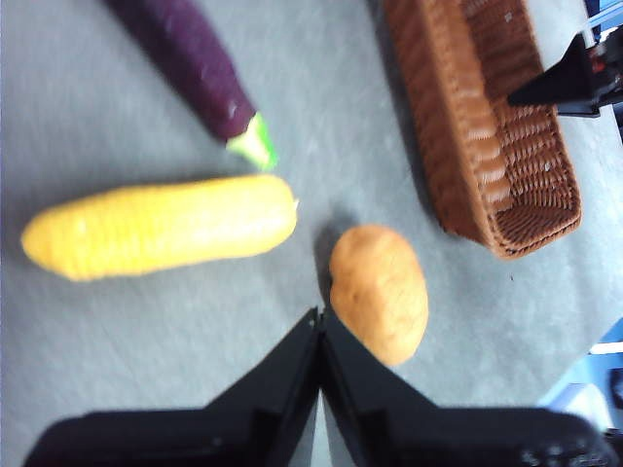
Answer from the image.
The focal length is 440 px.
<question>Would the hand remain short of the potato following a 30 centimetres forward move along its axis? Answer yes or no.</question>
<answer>no</answer>
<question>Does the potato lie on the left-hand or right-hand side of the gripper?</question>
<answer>right</answer>
